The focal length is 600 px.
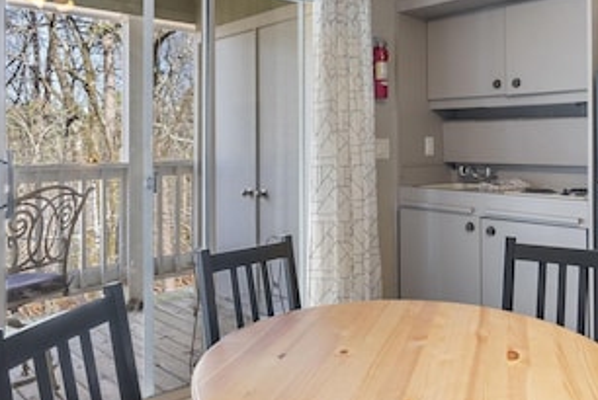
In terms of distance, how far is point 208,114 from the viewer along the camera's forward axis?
2952 mm

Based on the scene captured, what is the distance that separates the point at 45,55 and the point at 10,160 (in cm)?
46

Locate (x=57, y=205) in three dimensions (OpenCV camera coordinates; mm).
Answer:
(-1005, 17, 2635)

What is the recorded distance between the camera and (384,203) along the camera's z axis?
367cm

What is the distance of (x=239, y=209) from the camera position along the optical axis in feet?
11.9

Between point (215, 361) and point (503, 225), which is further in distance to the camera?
point (503, 225)

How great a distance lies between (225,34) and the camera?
124 inches

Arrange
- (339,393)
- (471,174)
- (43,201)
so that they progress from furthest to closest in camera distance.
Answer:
1. (471,174)
2. (43,201)
3. (339,393)

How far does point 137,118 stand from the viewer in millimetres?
2786

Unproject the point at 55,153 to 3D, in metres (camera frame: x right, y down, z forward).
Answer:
(-1.01, -0.20, 2.60)

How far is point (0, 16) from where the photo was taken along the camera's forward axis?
237cm

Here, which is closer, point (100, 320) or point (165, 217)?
point (100, 320)

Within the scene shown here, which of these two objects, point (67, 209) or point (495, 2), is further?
point (495, 2)

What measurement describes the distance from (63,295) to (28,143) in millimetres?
672

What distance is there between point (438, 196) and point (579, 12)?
1261 mm

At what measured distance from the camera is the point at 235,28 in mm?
3245

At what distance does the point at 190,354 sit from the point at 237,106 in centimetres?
138

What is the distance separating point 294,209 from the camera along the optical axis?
140 inches

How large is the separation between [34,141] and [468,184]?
254 centimetres

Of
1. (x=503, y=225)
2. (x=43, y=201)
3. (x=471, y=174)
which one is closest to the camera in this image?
(x=43, y=201)

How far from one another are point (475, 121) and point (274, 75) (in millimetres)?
1349

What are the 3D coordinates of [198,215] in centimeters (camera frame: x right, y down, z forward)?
(-48, 7, 300)

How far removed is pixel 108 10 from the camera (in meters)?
2.68
